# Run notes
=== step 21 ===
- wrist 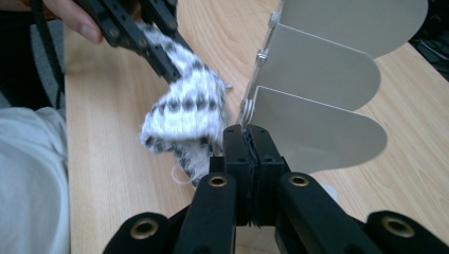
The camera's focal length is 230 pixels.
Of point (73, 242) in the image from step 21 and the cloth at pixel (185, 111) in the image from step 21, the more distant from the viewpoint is point (73, 242) in the image from step 21.
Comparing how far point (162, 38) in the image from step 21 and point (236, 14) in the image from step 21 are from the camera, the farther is point (236, 14) in the image from step 21.
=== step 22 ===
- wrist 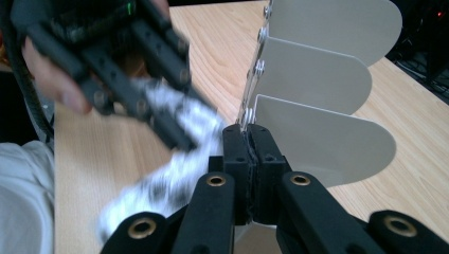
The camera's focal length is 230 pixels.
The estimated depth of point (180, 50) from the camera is 14.1 cm.
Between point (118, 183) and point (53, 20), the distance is 17.5 cm.
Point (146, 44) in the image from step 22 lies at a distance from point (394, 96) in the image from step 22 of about 42.7 cm.
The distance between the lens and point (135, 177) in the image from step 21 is 25.0 cm.
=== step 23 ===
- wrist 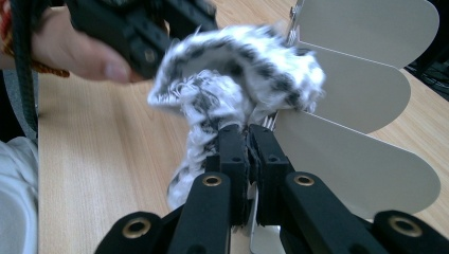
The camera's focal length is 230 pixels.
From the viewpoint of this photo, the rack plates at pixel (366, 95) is 18.3 cm away.
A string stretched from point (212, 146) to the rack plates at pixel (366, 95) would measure 14.5 cm.
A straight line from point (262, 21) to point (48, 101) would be 40.0 cm long.
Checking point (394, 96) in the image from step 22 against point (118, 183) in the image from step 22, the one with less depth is point (118, 183) in the image from step 22.
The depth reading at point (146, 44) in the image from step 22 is 13.4 cm.
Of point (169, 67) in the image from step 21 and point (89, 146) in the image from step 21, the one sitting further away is point (89, 146) in the image from step 21.
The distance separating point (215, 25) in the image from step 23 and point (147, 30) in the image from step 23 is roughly 4.5 cm.
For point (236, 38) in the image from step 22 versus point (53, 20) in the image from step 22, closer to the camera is point (53, 20) in the image from step 22.
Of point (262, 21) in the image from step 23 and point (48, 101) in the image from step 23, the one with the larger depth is point (262, 21) in the image from step 23.
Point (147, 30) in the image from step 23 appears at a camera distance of 13.2 cm.
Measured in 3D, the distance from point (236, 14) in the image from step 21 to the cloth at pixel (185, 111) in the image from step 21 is 32.0 cm.
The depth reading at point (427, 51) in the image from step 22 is 154.6 cm.
